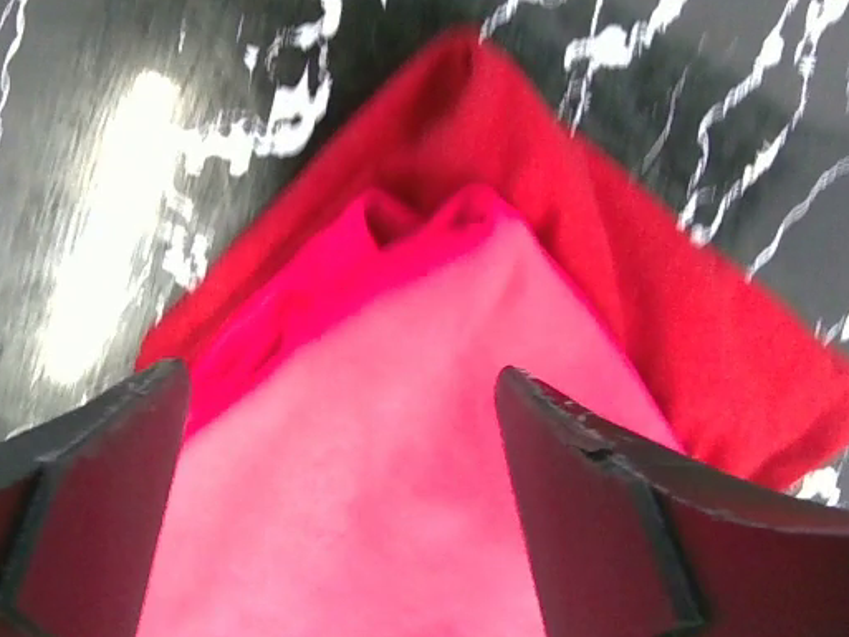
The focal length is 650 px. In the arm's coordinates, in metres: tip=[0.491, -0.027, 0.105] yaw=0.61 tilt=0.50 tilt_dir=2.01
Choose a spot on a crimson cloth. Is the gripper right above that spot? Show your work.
Crimson cloth: at (757, 397)
Where the gripper would land: (327, 294)
Gap right in the image ≈ 0.162 m
Gap up in the image ≈ -0.049 m
Image right, in the arm's axes = (cos(yaw), sin(yaw)) = (cos(0.61), sin(0.61)) = (0.820, 0.573)
Image up, in the arm's axes = (-sin(yaw), cos(yaw)) = (-0.573, 0.820)
Move = gap right * image right + gap up * image up = 0.162 * (0.820, 0.573) + (-0.049) * (-0.573, 0.820) = (0.161, 0.053) m
New position = tip + move = (0.491, -0.027) + (0.161, 0.053) = (0.652, 0.026) m
Distance to move = sqrt(0.161^2 + 0.053^2) = 0.169 m
Lined up (within 0.02 m)? 0.169 >= 0.02, so no
